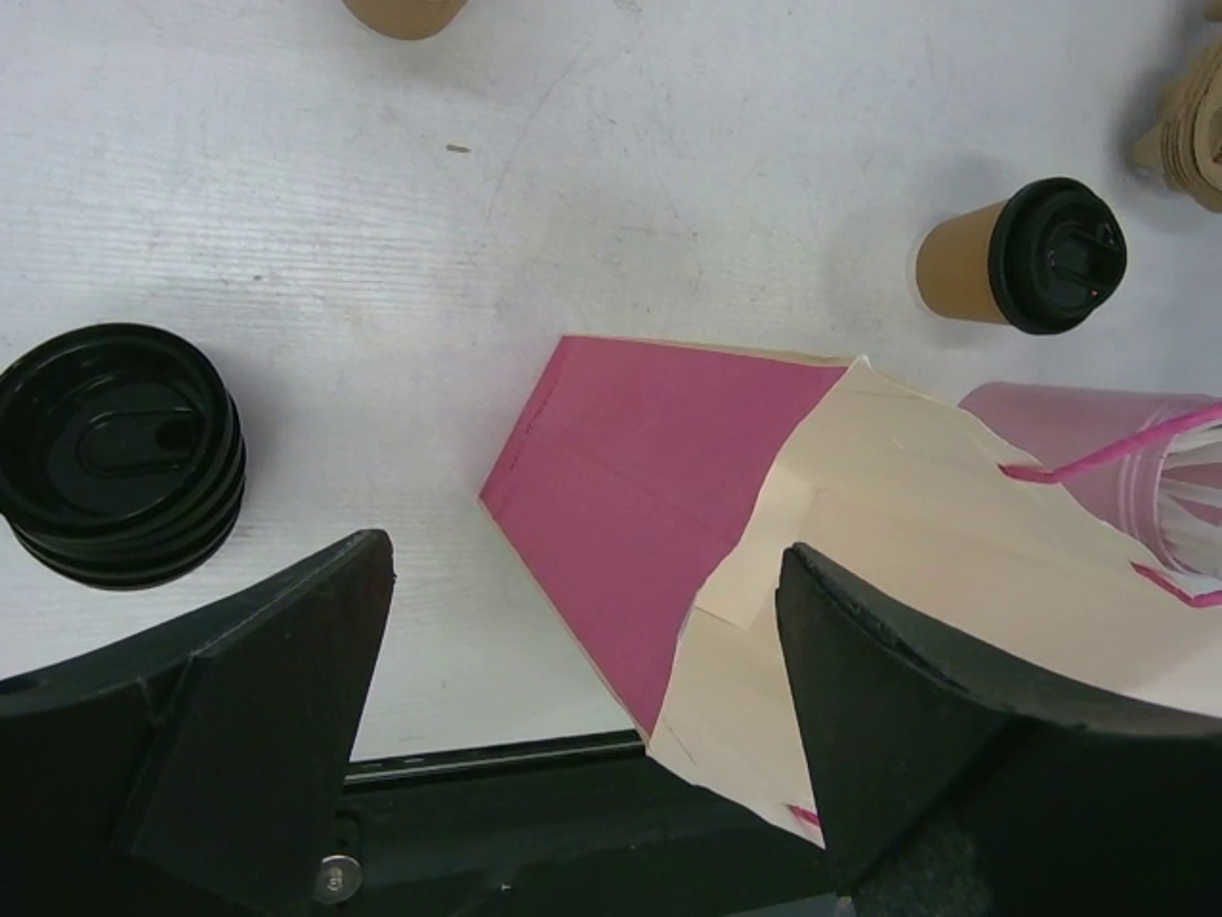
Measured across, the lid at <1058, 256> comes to 8.4 centimeters.
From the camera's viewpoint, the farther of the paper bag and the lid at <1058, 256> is the lid.
